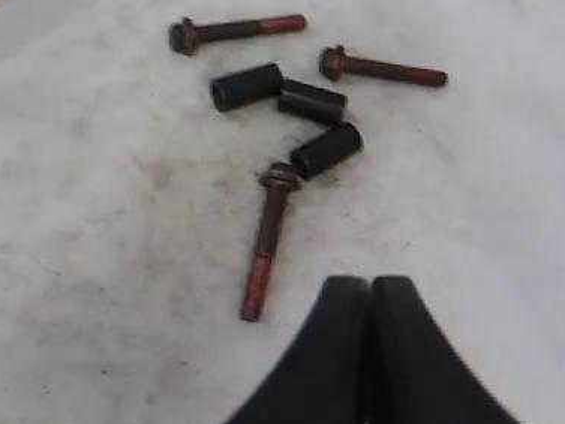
**Question:** Between point (481, 39) and point (98, 129), what's the distance (cm)? Digits only.
**Answer:** 22.7

**Question:** Now find how far point (361, 357) is from point (445, 250). (in cm) Digits only.
**Answer:** 28.5

**Question:** What's the distance from my viewpoint to point (445, 250) (cm)? Digits only.
**Answer:** 37.1

**Question:** Identify the one closer to the camera: point (481, 39) or point (343, 367).
**Answer:** point (343, 367)

**Question:** distance camera point (361, 357)
(in cm) Digits only.
**Answer:** 9.5

**Question:** If you measured straight from point (119, 62) to point (11, 92) with a ruler, what would you get (cm)? Digits only.
**Answer:** 5.1

